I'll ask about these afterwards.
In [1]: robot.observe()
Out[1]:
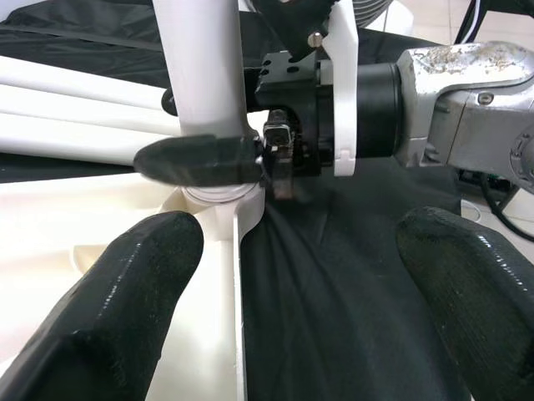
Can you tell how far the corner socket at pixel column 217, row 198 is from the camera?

7.6 in.

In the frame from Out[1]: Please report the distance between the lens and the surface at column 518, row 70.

5.5 in.

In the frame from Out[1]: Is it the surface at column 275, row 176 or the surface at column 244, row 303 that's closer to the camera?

The surface at column 275, row 176.

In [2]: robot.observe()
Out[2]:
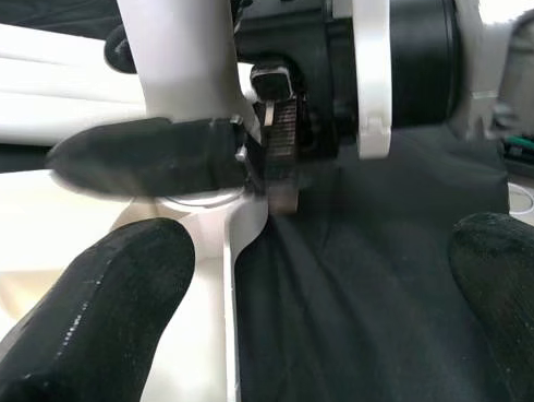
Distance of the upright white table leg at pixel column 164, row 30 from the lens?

5.0 in.

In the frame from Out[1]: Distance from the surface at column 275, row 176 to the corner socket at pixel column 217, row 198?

1.9 in.

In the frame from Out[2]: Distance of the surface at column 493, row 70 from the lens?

4.6 in.

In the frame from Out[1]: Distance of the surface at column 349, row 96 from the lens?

5.7 in.

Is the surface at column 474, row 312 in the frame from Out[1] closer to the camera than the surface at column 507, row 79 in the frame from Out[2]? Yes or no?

Yes.

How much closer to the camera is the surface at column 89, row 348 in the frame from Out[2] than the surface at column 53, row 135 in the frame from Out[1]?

7.6 in.

